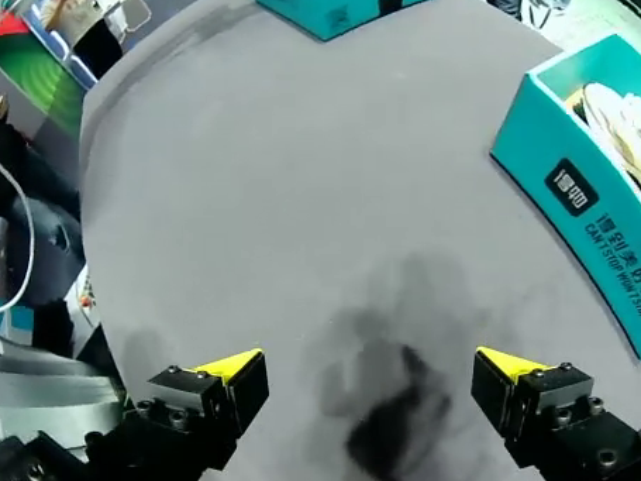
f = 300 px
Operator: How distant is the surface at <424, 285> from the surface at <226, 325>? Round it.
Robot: 24 centimetres
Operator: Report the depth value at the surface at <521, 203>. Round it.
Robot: 30 centimetres
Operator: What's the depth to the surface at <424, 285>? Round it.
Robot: 30 centimetres
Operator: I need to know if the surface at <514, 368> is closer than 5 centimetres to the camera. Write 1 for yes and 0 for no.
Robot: 0
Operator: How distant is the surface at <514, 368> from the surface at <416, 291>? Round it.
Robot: 23 centimetres
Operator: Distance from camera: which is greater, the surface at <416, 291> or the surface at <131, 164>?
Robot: The surface at <131, 164>
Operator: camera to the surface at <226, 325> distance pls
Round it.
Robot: 35 centimetres
